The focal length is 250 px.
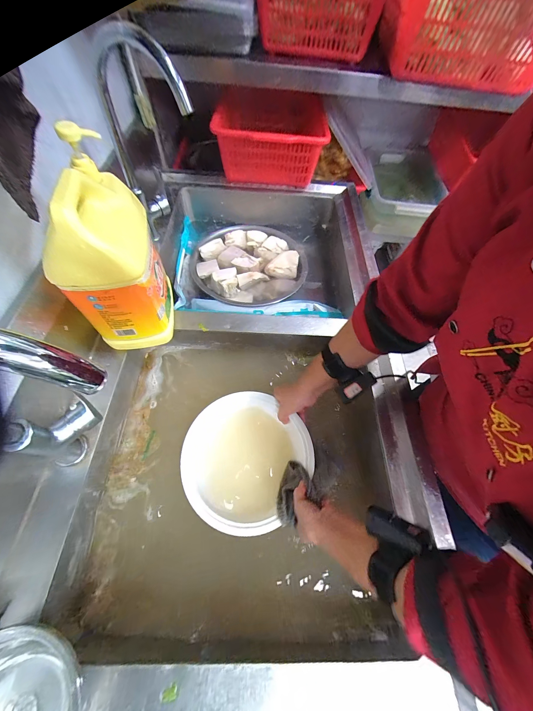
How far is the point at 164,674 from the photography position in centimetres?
31.7

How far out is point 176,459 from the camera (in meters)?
0.518

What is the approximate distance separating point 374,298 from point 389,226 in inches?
33.05

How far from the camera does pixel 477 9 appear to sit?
20.69 inches

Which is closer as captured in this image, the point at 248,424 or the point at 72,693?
the point at 72,693

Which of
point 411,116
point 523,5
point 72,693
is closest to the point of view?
point 72,693

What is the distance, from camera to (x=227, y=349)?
64.3 cm

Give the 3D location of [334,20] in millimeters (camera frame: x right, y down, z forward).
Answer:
(171, -843, 630)

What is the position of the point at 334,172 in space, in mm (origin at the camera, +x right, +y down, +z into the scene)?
(302, -814, 1114)

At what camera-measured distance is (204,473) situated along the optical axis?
50.0 cm

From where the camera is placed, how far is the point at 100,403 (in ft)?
1.535

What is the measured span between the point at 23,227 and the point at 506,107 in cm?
124.3

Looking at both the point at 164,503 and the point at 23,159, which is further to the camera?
the point at 164,503

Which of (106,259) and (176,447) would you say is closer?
(106,259)

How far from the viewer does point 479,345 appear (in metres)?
0.217

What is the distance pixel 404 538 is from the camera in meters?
0.309

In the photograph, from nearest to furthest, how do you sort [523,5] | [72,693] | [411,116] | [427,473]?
[72,693] → [427,473] → [523,5] → [411,116]

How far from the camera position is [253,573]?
441 mm

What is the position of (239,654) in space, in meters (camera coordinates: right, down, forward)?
(-0.041, 0.446, 0.376)

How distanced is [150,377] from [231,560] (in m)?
0.411

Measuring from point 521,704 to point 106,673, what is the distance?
0.430 meters

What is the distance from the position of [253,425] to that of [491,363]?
0.435 meters

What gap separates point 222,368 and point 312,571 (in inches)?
17.07
